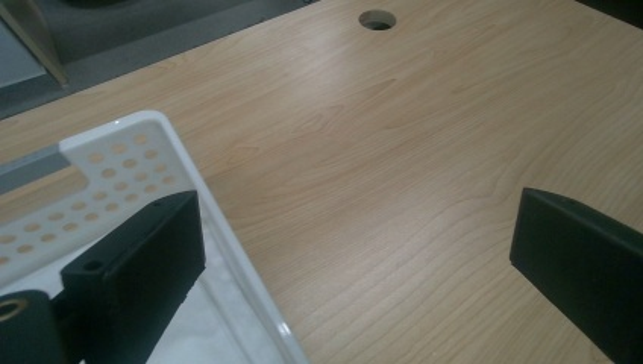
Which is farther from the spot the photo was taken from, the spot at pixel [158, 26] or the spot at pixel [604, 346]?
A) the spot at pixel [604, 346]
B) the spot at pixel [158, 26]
B)
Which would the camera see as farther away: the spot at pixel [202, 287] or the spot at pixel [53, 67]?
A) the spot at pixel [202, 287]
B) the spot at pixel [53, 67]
B)
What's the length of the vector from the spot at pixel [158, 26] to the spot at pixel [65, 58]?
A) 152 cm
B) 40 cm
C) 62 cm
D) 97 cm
B)
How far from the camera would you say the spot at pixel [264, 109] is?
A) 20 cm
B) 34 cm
B)
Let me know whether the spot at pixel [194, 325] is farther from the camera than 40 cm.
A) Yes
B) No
B)
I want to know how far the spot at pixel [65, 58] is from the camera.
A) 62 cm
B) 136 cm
B)
